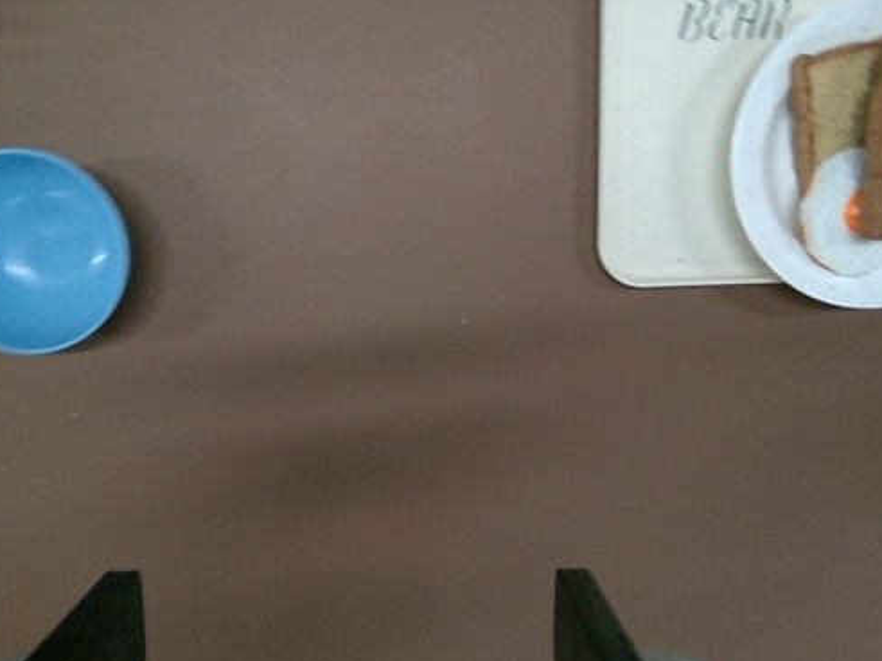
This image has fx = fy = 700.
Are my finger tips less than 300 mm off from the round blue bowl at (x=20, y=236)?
no
